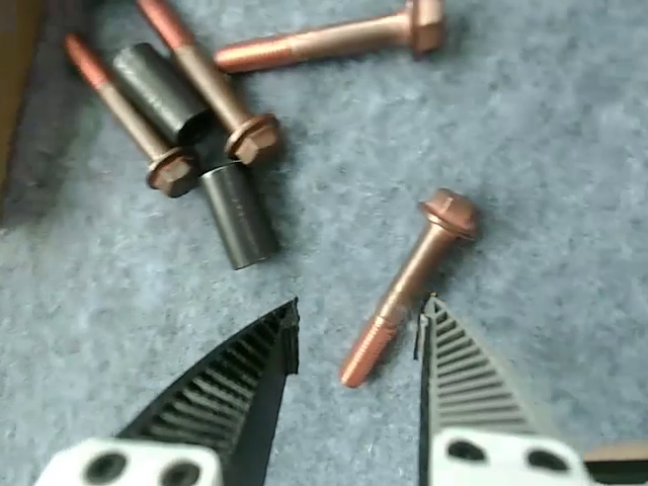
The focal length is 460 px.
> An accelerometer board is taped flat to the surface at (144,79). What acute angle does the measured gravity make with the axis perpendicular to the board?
3°
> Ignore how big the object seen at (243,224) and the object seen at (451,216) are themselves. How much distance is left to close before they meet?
3.7 centimeters
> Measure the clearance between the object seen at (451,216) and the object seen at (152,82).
7.6 centimeters
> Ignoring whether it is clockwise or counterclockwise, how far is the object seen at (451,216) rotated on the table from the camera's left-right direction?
67°
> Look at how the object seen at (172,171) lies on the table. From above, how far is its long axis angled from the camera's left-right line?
50°
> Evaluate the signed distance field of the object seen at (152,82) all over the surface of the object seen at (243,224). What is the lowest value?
1.4 centimeters
